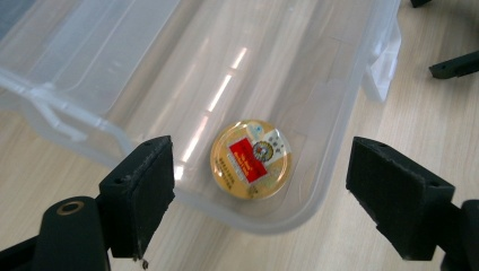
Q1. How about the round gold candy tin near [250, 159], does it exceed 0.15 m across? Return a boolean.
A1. False

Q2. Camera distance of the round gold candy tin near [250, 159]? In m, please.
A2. 0.213 m.

